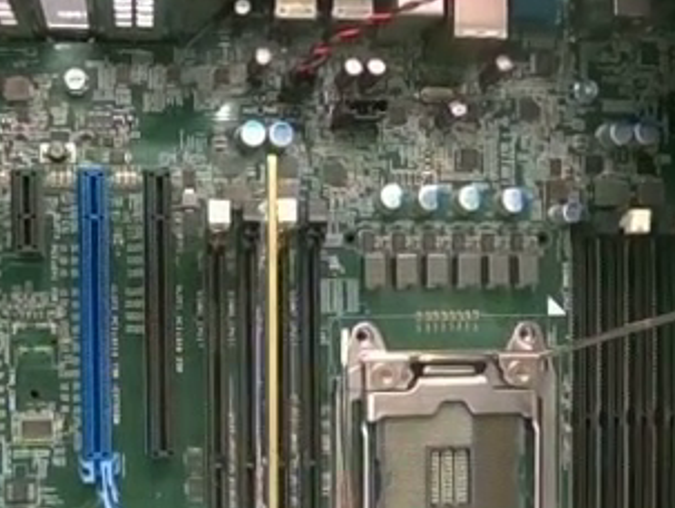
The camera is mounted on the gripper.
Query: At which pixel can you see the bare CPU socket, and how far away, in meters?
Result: x=451, y=464, 0.293 m
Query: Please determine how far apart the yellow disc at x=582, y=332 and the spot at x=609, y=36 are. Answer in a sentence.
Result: I can't answer that: there isn't a yellow disc in the photo.
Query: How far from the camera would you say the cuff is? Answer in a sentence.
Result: I'd need a view that shows the cuff, and this one doesn't.
